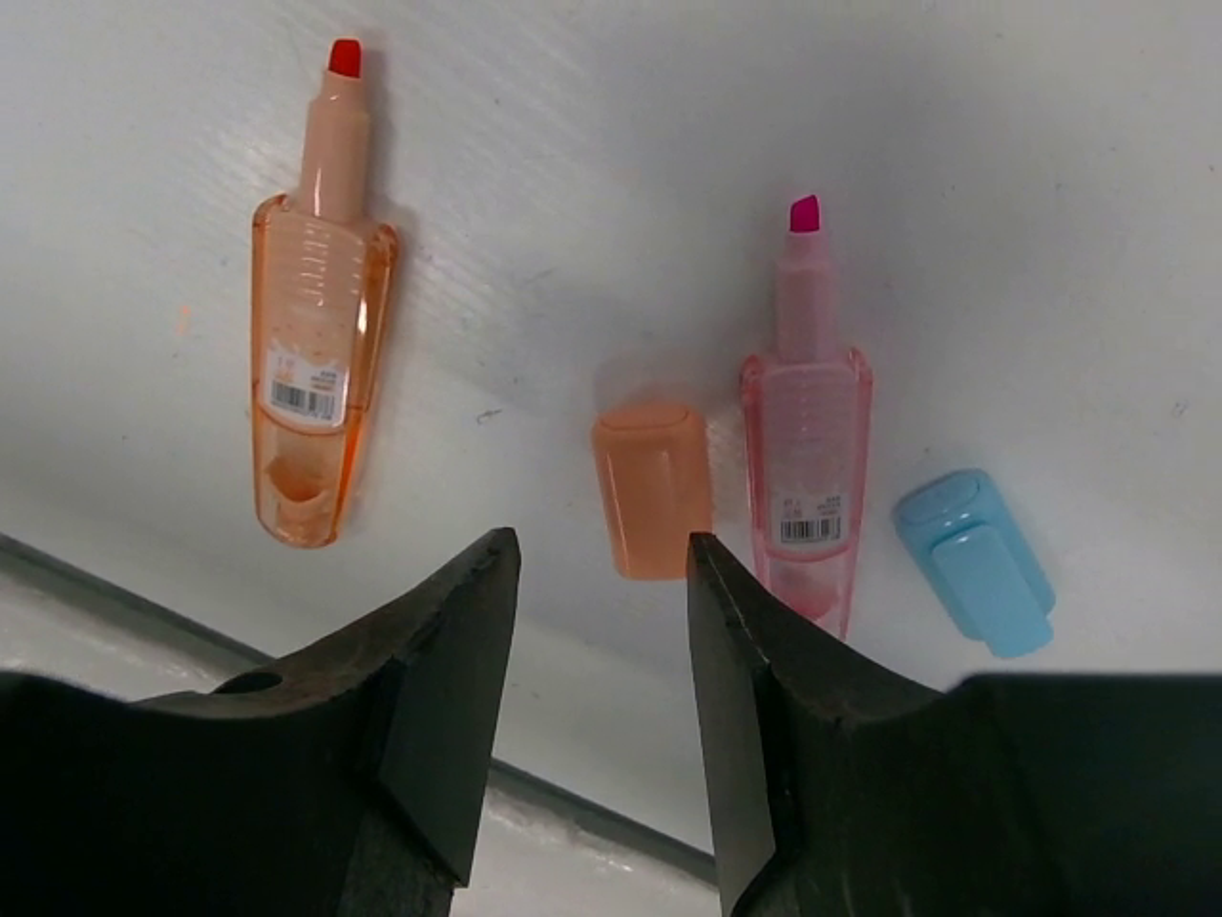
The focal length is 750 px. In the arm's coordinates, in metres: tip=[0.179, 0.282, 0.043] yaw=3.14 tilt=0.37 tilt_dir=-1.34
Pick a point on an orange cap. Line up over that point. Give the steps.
Orange cap: pixel (652, 447)
Going straight down, the gripper lands at: (608, 502)
Offset right in the picture ≈ 0.010 m
Offset up in the picture ≈ 0.013 m
Picture right, in the arm's axes = (cos(yaw), sin(yaw)) = (cos(3.14), sin(3.14)) = (-1.000, 0.002)
Picture up, in the arm's axes = (-sin(yaw), cos(yaw)) = (-0.002, -1.000)
Move = offset right × picture right + offset up × picture up = 0.010 × (-1.000, 0.002) + 0.013 × (-0.002, -1.000) = (-0.010, -0.013) m
New position = tip + move = (0.179, 0.282) + (-0.010, -0.013) = (0.169, 0.269) m
Length of the move = √((-0.010)² + (-0.013)²) = 0.016 m
Lined up to begin with (within 0.02 m)? 0.016 < 0.02, so yes
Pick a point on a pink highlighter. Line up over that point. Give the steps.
Pink highlighter: pixel (808, 392)
Going straight down, the gripper lands at: (608, 502)
Offset right in the picture ≈ 0.041 m
Offset up in the picture ≈ 0.025 m
Picture right, in the arm's axes = (cos(yaw), sin(yaw)) = (cos(3.14), sin(3.14)) = (-1.000, 0.002)
Picture up, in the arm's axes = (-sin(yaw), cos(yaw)) = (-0.002, -1.000)
Move = offset right × picture right + offset up × picture up = 0.041 × (-1.000, 0.002) + 0.025 × (-0.002, -1.000) = (-0.041, -0.025) m
New position = tip + move = (0.179, 0.282) + (-0.041, -0.025) = (0.138, 0.257) m
Length of the move = √((-0.041)² + (-0.025)²) = 0.048 m
Lined up to begin with (within 0.02 m)? 0.048 ≥ 0.02, so no
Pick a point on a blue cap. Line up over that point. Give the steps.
Blue cap: pixel (957, 526)
Going straight down, the gripper lands at: (608, 502)
Offset right in the picture ≈ 0.077 m
Offset up in the picture ≈ -0.006 m
Picture right, in the arm's axes = (cos(yaw), sin(yaw)) = (cos(3.14), sin(3.14)) = (-1.000, 0.002)
Picture up, in the arm's axes = (-sin(yaw), cos(yaw)) = (-0.002, -1.000)
Move = offset right × picture right + offset up × picture up = 0.077 × (-1.000, 0.002) + (-0.006) × (-0.002, -1.000) = (-0.077, 0.006) m
New position = tip + move = (0.179, 0.282) + (-0.077, 0.006) = (0.102, 0.288) m
Length of the move = √((-0.077)² + 0.006²) = 0.077 m
Lined up to begin with (within 0.02 m)? 0.077 ≥ 0.02, so no
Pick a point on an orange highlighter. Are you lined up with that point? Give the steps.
Orange highlighter: pixel (325, 258)
Going straight down, the gripper lands at: (608, 502)
Offset right in the picture ≈ -0.053 m
Offset up in the picture ≈ 0.052 m
Picture right, in the arm's axes = (cos(yaw), sin(yaw)) = (cos(3.14), sin(3.14)) = (-1.000, 0.002)
Picture up, in the arm's axes = (-sin(yaw), cos(yaw)) = (-0.002, -1.000)
Move = offset right × picture right + offset up × picture up = -0.053 × (-1.000, 0.002) + 0.052 × (-0.002, -1.000) = (0.053, -0.052) m
New position = tip + move = (0.179, 0.282) + (0.053, -0.052) = (0.232, 0.230) m
Length of the move = √(0.053² + (-0.052)²) = 0.074 m
Lined up (within 0.02 m)? 0.074 ≥ 0.02, so no
